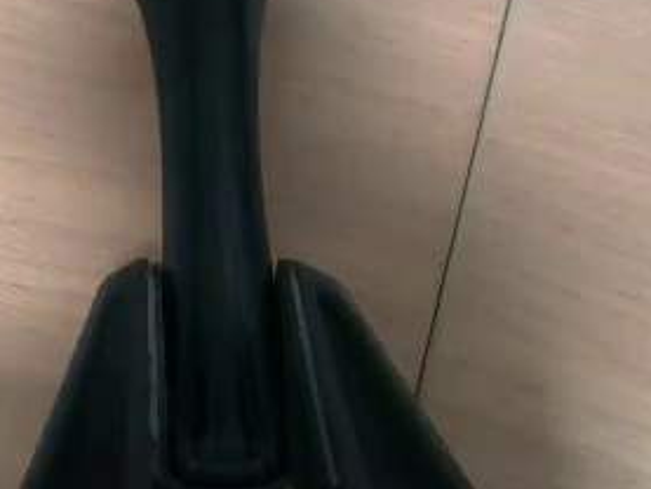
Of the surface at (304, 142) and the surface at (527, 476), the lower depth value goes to the surface at (527, 476).
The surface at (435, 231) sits 162 mm from the camera.
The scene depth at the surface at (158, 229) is 149 mm.
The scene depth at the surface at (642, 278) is 165 mm.
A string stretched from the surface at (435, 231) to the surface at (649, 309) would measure 43 mm.
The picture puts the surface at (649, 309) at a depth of 163 mm.
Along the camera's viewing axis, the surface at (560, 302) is 160 mm out.
